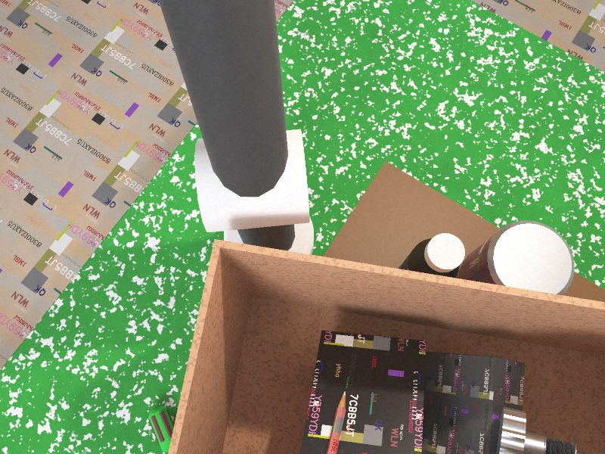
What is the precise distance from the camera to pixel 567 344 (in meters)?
0.529

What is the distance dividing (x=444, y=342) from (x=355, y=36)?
0.365 meters

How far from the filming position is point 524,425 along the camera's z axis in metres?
0.415

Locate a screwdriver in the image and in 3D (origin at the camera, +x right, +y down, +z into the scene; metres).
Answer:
(162, 427), at (-0.133, 0.190, 0.530)

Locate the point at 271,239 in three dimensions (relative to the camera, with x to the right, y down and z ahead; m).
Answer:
(-0.026, 0.011, 0.484)

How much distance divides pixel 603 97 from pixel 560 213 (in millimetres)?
154

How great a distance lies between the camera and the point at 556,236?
0.481m

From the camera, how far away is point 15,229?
50.30 inches

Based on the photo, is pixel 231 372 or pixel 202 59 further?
pixel 231 372

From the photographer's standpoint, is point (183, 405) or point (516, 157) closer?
point (183, 405)

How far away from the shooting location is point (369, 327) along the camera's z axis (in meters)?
0.567

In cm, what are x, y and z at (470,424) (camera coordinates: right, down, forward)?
(14.1, 16.6, 47.0)

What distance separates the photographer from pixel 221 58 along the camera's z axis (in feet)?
0.870

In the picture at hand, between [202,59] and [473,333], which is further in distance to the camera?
[473,333]

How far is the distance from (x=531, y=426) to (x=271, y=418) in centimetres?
25.1

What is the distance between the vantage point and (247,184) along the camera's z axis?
0.369 metres

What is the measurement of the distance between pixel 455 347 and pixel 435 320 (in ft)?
0.196

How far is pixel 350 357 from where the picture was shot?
48.0cm
